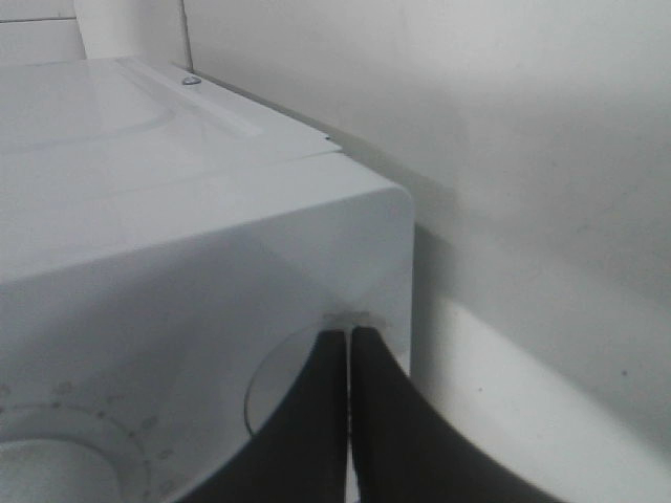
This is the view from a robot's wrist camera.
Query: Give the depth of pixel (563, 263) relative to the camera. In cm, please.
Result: 10.9 centimeters
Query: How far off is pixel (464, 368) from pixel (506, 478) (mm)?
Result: 80 millimeters
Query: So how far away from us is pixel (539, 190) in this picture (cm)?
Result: 11.1 centimeters
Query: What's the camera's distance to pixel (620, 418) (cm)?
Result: 10.4 centimeters
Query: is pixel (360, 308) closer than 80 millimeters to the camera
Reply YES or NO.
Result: NO
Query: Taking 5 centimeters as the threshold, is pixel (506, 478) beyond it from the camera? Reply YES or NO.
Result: YES
